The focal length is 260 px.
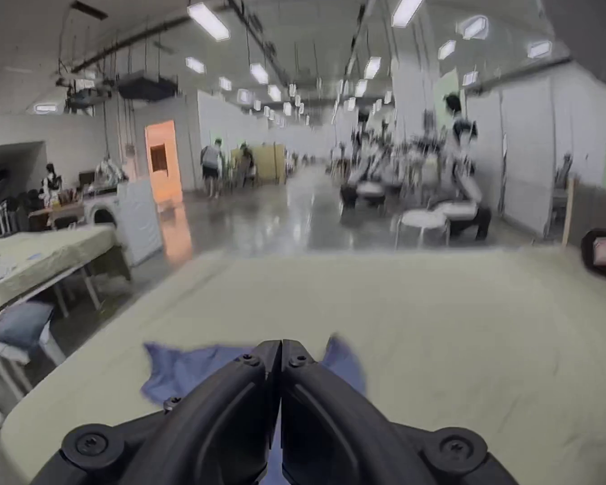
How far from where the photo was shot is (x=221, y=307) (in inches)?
28.83

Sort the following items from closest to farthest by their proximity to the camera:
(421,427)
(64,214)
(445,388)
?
(421,427), (445,388), (64,214)

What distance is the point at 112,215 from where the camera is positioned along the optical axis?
77.98 inches

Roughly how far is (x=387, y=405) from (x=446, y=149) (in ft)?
8.03

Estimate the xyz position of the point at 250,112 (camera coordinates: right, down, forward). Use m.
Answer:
(-1.639, -4.165, 7.396)

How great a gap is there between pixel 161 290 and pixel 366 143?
3.60 m

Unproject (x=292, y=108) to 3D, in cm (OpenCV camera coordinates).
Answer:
(-27.2, -421.3, 738.5)

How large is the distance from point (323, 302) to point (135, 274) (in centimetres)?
206.8

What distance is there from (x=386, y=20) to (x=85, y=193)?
7357 mm

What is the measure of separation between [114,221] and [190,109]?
5.65 m

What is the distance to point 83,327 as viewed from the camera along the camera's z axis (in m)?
1.21

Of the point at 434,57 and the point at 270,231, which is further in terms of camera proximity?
the point at 434,57

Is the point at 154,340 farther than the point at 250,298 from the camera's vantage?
No

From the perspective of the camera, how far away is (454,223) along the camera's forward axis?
7.698 ft

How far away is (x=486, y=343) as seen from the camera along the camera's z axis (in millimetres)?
487

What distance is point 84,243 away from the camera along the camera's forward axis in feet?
3.95

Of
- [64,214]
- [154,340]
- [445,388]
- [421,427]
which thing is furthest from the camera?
[64,214]

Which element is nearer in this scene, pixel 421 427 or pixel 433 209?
pixel 421 427

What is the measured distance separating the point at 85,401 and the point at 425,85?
23.057 feet

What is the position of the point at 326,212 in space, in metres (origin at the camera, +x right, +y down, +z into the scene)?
(0.371, -0.477, 4.039)

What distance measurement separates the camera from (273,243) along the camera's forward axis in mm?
2790

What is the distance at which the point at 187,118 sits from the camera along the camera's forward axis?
6.26 meters

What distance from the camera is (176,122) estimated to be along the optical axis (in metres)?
6.28
